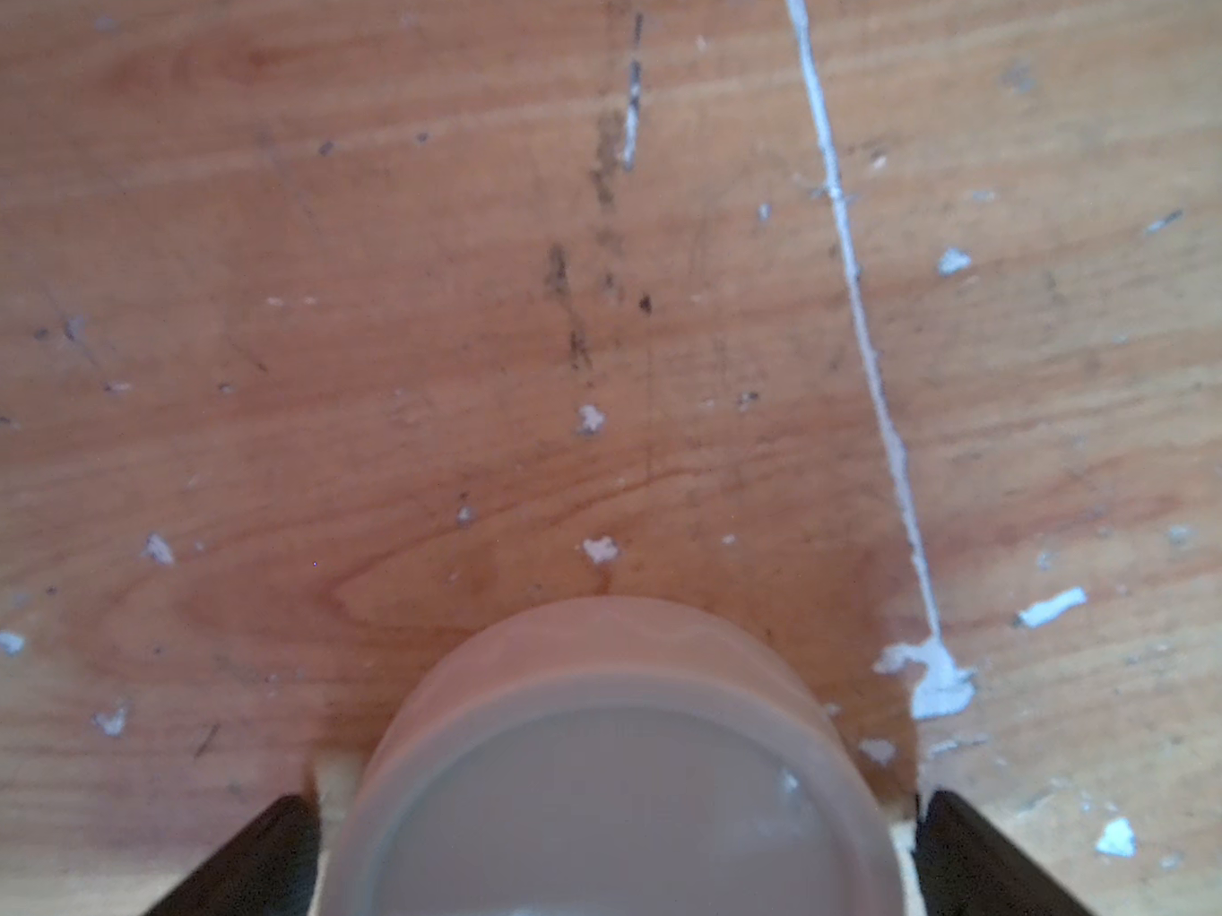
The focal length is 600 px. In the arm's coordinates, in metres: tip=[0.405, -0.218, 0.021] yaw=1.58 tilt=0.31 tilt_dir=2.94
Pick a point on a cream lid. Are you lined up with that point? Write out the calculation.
Cream lid: pixel (610, 858)
Going straight down, the gripper lands at: (610, 825)
Error right in the image ≈ -0.002 m
Error up in the image ≈ 0.009 m (as if seen from straight overhead; perspective puts the point's pixel below the landing spot)
Image right, in the arm's axes = (cos(yaw), sin(yaw)) = (cos(1.58), sin(1.58)) = (-0.009, 1.000)
Image up, in the arm's axes = (-sin(yaw), cos(yaw)) = (-1.000, -0.009)
Move = error right · image right + error up · image up = -0.002 · (-0.009, 1.000) + 0.009 · (-1.000, -0.009) = (-0.009, -0.002) m
New position = tip + move = (0.405, -0.218) + (-0.009, -0.002) = (0.396, -0.220) m
Distance to move = √((-0.009)² + (-0.002)²) = 0.009 m
Lined up (within 0.02 m)? 0.009 < 0.02, so yes
